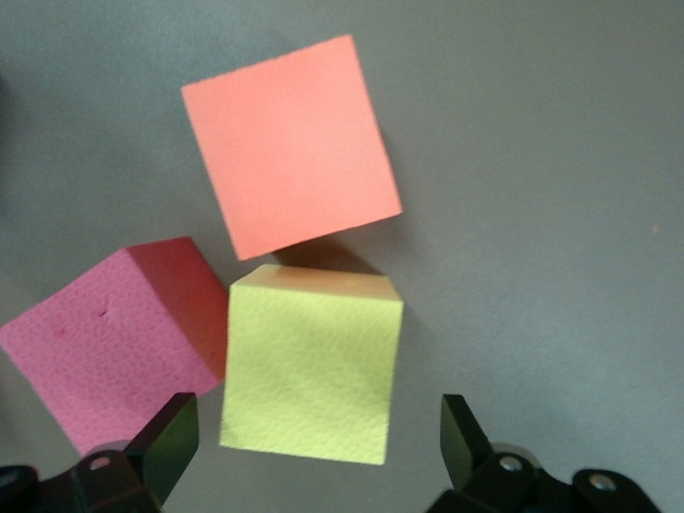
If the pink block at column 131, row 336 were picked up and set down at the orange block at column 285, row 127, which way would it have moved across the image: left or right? right
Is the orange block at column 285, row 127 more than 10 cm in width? no
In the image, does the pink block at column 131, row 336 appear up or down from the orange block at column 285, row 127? down
